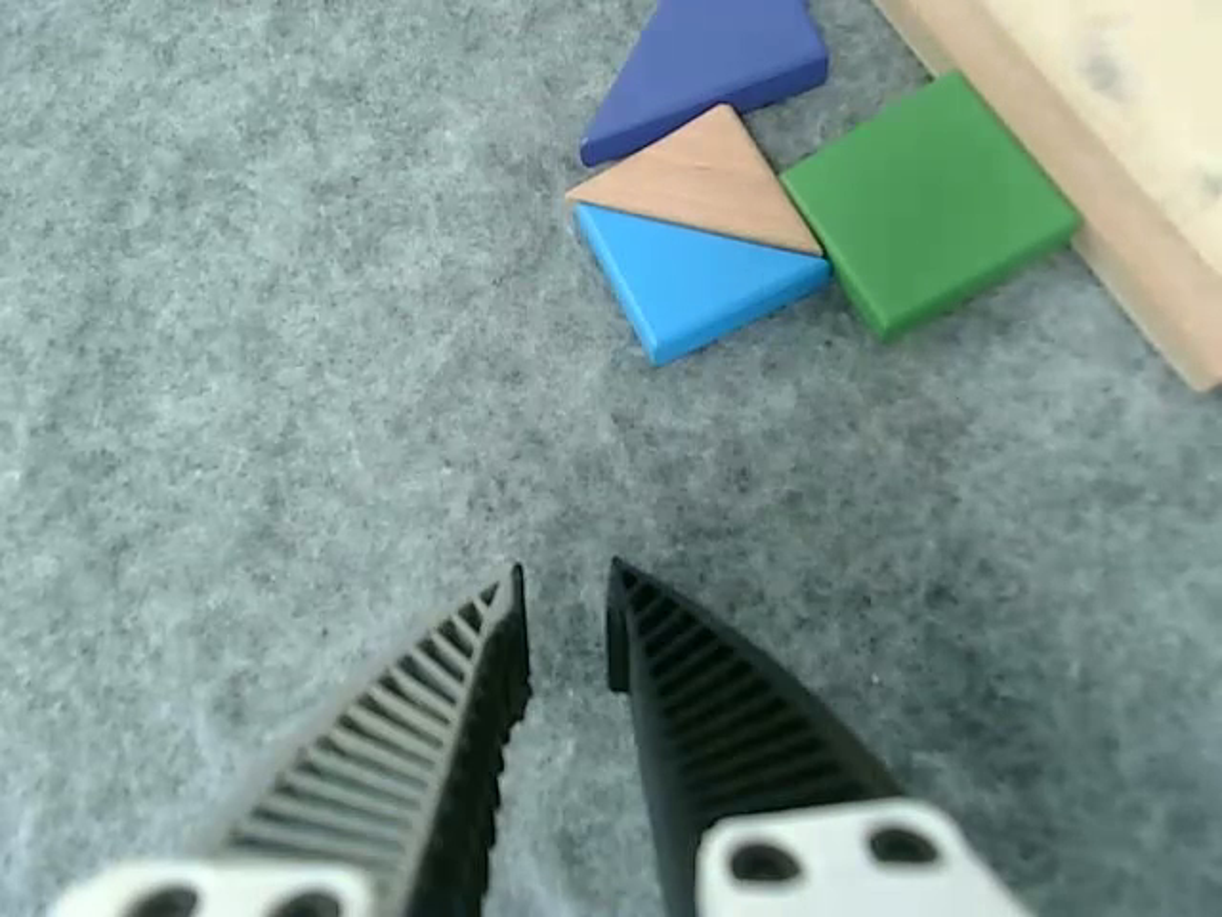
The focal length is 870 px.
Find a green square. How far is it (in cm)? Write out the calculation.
Position in the image: (925, 199)
Edge pixels: (830, 259), (1021, 147)
Size in the image = √((1021 - 830)² + (259 - 147)²) = 221 px
Actual size ≈ 3.7 cm
Distance = focal length × actual size / size in the image = 870 × 3.7 / 221 = 14.6 cm
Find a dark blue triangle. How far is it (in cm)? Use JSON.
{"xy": [711, 56], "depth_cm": 16.2}
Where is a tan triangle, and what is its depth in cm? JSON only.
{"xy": [695, 180], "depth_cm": 15.5}
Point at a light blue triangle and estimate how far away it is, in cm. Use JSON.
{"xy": [692, 277], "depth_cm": 15.1}
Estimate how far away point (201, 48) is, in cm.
19.3
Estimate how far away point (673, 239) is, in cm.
15.3
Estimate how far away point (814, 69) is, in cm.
16.1
